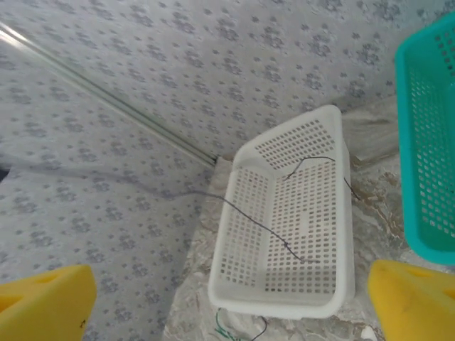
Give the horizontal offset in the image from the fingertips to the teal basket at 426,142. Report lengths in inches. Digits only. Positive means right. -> 10.5
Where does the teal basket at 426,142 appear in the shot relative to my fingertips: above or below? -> above
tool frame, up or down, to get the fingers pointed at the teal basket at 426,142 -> down
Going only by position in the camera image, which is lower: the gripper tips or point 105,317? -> point 105,317
